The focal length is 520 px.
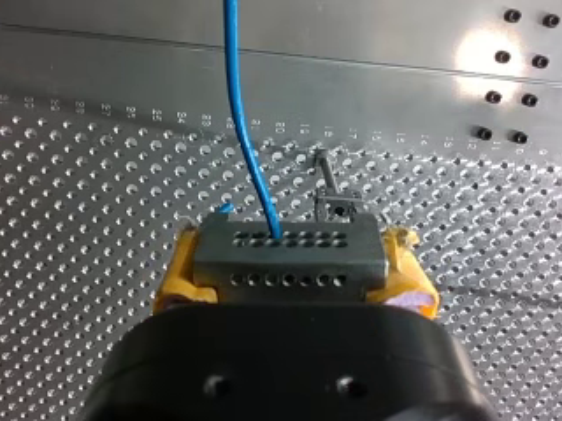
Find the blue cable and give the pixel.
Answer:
[246,132]

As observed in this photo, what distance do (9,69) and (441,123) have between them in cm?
34.4

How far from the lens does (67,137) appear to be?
43.2 centimetres

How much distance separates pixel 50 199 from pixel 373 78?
0.943 ft

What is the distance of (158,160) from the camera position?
44.0 cm

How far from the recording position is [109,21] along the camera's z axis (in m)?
0.401

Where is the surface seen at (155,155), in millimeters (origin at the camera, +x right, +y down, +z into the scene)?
(-104, -46, 438)

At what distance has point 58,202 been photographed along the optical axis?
45.2 cm

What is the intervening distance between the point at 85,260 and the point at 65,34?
0.627 ft

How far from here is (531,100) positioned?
421mm

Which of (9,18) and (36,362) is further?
(36,362)

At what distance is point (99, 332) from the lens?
499 millimetres

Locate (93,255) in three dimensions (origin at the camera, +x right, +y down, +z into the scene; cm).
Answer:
(-16.6, 4.0, 47.0)

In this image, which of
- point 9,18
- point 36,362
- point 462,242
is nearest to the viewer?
point 9,18

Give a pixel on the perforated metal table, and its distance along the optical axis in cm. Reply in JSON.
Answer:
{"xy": [50, 118], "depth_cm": 42.7}

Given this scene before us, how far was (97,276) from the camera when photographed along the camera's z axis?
1.568 ft

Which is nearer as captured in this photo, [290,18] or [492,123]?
[290,18]

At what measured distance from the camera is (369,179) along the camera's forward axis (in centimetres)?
44.6

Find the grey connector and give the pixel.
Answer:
(287, 239)

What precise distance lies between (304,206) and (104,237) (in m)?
0.178
